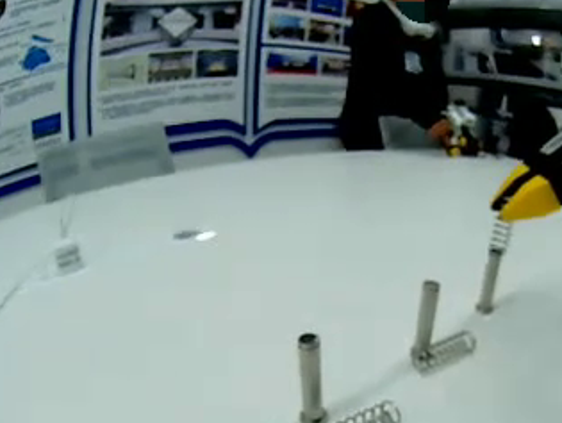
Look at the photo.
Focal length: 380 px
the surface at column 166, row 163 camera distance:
46 in.
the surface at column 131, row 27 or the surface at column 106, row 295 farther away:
The surface at column 131, row 27.
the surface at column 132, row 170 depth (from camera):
43 in.
